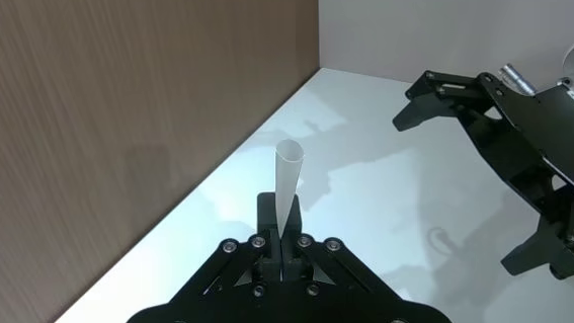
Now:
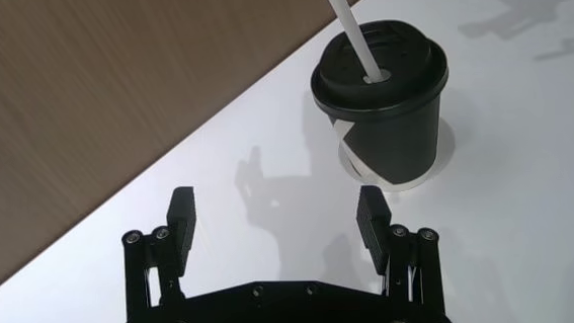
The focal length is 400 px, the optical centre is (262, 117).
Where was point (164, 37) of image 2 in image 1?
[49, 223]
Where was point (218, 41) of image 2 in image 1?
[103, 215]
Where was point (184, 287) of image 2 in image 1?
out of view
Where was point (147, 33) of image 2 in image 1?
[31, 224]
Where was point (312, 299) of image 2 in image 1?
on the gripper
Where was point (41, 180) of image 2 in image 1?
out of view
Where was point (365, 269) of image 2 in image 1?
out of view
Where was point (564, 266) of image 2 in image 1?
out of view
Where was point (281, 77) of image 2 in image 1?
[163, 242]
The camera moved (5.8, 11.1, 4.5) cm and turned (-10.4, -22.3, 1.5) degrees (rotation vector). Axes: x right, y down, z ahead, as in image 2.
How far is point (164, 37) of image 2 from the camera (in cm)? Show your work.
In image 1: (49, 223)
Lens distortion: small
With the camera's turn undone = (49, 223) rotated by (10.4, 22.3, -1.5) degrees = (227, 143)
Parallax in y = 143 - 37 = 106 px
Pixels from centre = 143 - 117 = 26 px
Depth = (focal length * move down - pixels from centre * move ahead) / parallax = (400 * 11.1 - 26 * 4.5) / 106 = (4440 - 117) / 106 = 4323 / 106 = 40.8 cm
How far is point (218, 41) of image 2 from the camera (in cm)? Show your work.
In image 1: (103, 215)
Lens distortion: small
With the camera's turn undone = (103, 215) rotated by (10.4, 22.3, -1.5) degrees = (270, 137)
Parallax in y = 137 - 41 = 96 px
Pixels from centre = 137 - 117 = 20 px
Depth = (focal length * move down - pixels from centre * move ahead) / parallax = (400 * 11.1 - 20 * 4.5) / 96 = (4440 - 90) / 96 = 4350 / 96 = 45.3 cm
